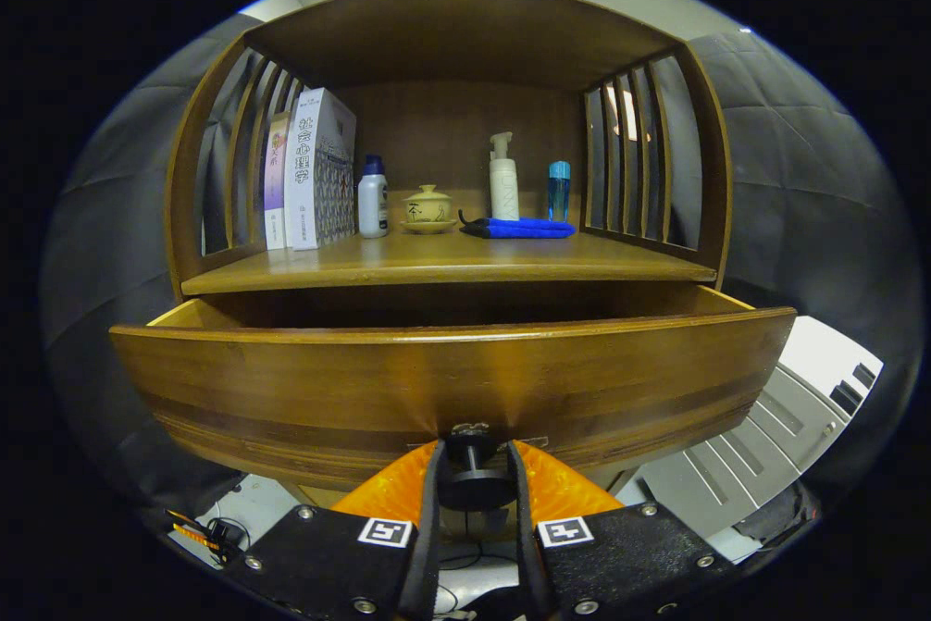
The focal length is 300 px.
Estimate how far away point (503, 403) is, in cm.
13.7
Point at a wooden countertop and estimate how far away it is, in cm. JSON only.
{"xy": [449, 264], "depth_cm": 22.7}
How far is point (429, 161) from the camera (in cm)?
47.5
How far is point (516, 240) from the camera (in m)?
0.36
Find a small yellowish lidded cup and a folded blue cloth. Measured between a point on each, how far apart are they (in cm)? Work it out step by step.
Small yellowish lidded cup: at (428, 206), depth ~ 39.6 cm
Folded blue cloth: at (518, 227), depth ~ 38.1 cm
Difference in the image plane ~ 13.0 cm
Depth difference = 39.6 - 38.1 = 1.5 cm
Total distance = sqrt(difference in the image plane**2 + depth difference**2) = sqrt(13.0**2 + 1.5**2) = 13.1 cm
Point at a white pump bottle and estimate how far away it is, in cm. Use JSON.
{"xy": [503, 180], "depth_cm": 42.6}
